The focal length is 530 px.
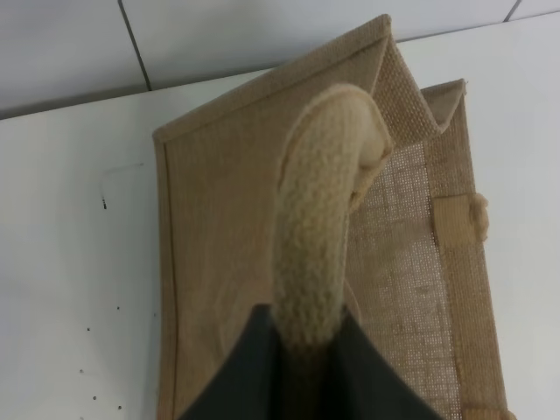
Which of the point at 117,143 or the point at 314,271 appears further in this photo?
the point at 117,143

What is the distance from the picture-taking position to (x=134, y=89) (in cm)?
59.3

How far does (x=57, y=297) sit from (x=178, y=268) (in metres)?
0.12

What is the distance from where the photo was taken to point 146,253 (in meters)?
0.52

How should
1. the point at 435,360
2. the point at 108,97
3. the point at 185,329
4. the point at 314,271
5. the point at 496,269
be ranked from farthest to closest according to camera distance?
the point at 108,97
the point at 496,269
the point at 185,329
the point at 435,360
the point at 314,271

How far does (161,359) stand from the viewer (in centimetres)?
48.4

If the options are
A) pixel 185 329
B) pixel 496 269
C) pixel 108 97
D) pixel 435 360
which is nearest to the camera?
pixel 435 360

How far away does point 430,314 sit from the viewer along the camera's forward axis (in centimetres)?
42.1

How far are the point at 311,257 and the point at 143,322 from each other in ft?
1.45

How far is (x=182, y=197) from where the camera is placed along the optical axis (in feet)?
1.59

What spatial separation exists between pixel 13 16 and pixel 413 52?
39.5 cm

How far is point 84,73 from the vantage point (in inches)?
21.65

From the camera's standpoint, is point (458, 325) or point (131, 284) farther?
point (131, 284)

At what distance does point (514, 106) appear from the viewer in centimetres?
57.4

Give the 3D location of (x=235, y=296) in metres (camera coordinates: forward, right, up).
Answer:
(0.417, -0.034, -0.070)

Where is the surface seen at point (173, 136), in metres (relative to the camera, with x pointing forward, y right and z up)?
(0.499, -0.099, 0.066)

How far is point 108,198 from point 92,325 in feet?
0.40

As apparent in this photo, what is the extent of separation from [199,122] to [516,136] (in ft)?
1.10

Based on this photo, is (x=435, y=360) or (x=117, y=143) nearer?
(x=435, y=360)

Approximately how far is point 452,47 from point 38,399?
544 mm

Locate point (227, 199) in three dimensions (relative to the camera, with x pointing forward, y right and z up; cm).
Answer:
(43.4, -4.3, 0.6)

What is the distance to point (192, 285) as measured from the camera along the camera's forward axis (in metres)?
0.46

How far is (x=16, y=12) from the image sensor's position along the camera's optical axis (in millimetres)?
456
